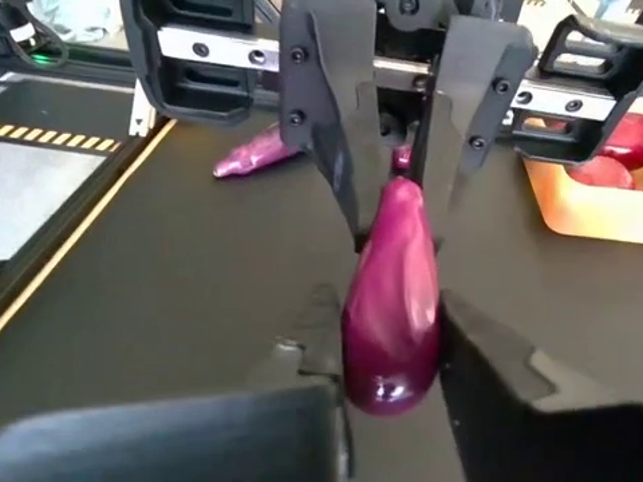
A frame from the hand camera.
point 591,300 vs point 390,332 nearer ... point 390,332
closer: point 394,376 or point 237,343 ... point 394,376
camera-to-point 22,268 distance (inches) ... 15.3
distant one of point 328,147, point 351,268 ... point 351,268
